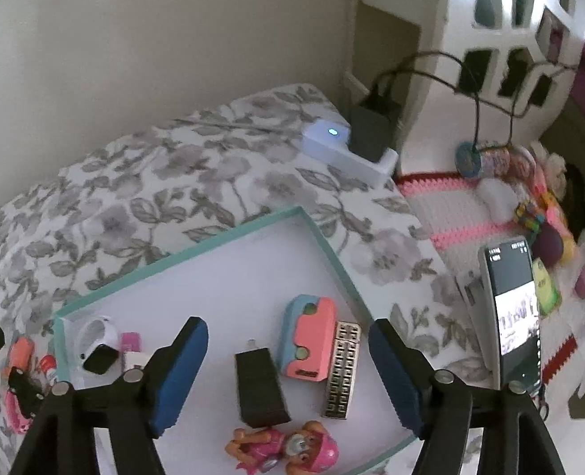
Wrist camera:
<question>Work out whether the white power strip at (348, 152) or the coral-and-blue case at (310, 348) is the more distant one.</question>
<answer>white power strip</answer>
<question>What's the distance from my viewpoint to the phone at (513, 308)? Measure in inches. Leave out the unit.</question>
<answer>7.1</answer>
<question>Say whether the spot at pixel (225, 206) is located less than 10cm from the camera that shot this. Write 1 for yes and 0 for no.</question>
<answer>0</answer>
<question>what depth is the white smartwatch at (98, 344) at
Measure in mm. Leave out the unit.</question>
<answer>184</answer>
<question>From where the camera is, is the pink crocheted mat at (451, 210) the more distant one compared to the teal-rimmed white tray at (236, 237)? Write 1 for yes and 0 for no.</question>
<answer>1</answer>
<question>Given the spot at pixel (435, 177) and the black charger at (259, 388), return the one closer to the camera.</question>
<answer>black charger at (259, 388)</answer>
